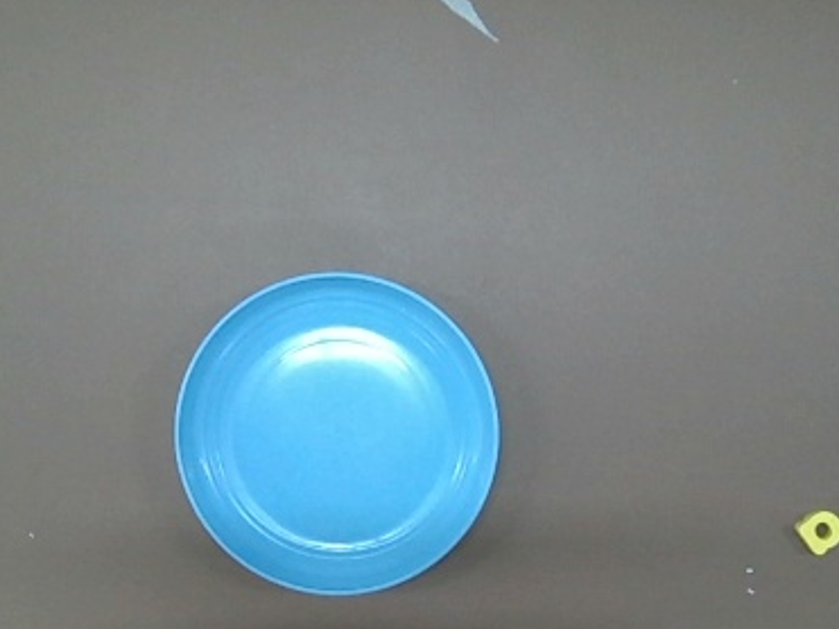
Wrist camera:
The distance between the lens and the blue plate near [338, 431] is 0.551 m.
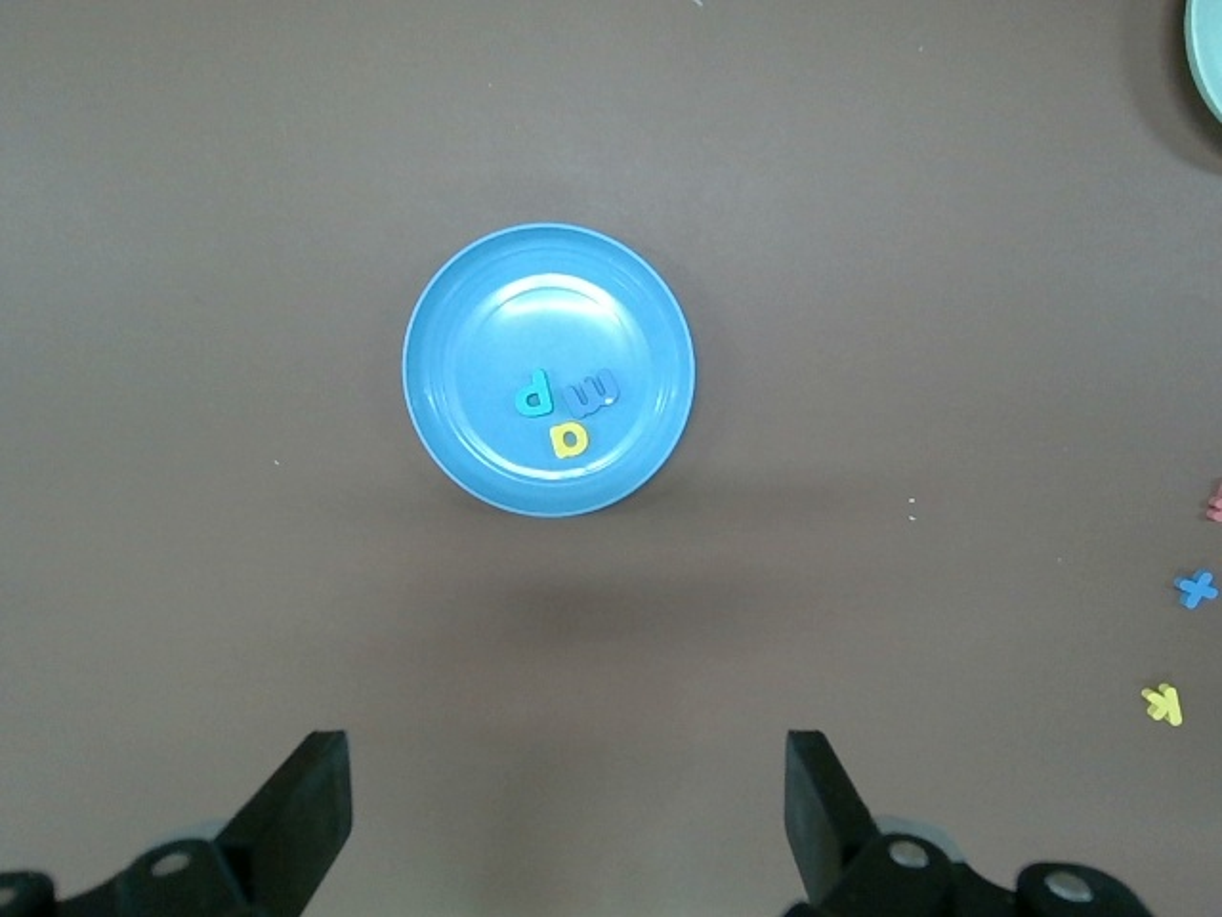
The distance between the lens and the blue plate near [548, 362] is 0.516 m.
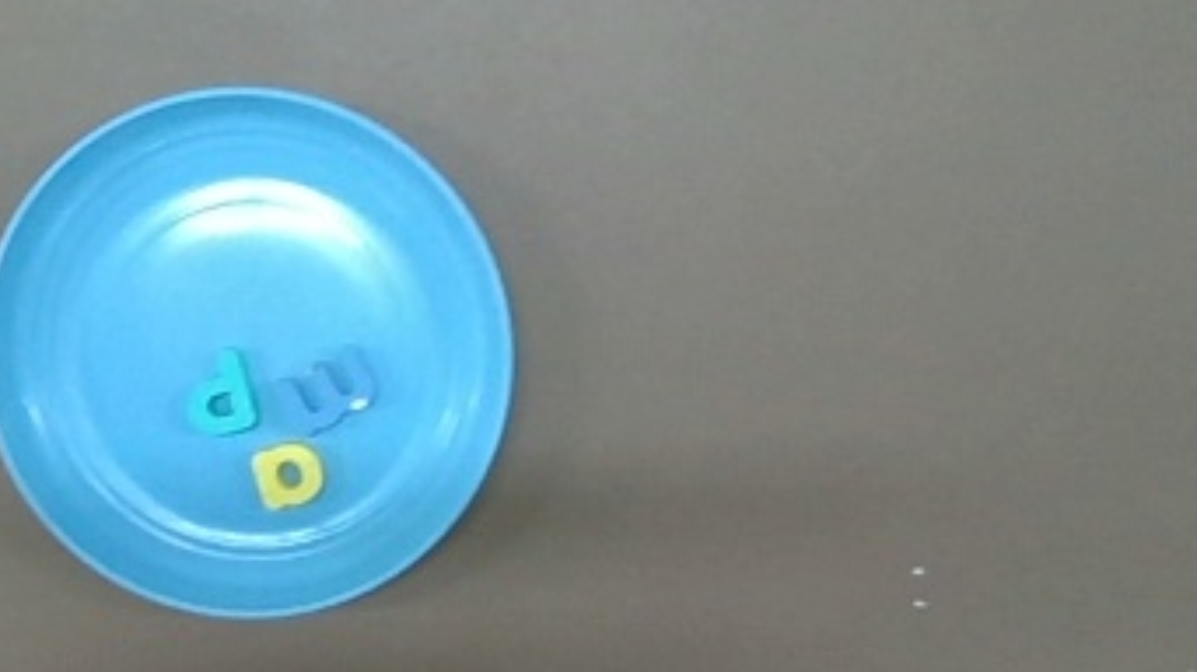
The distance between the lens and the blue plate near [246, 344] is 0.520 m.
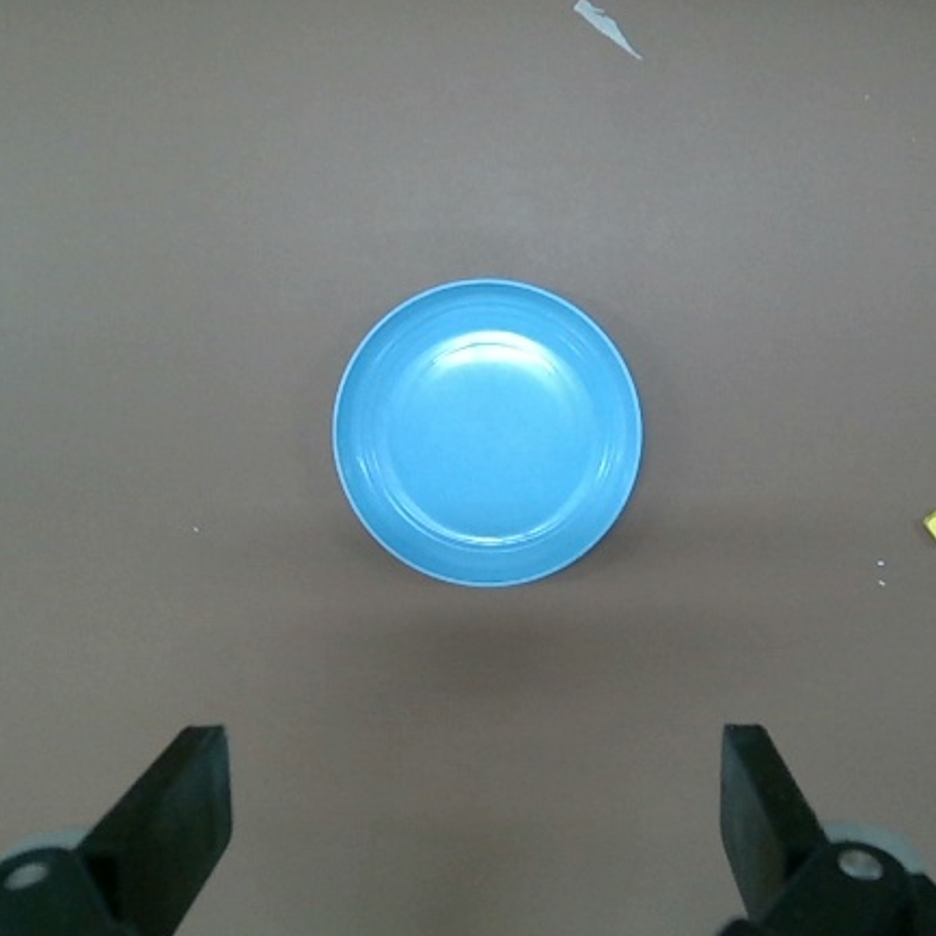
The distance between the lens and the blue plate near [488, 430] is 0.551 m.
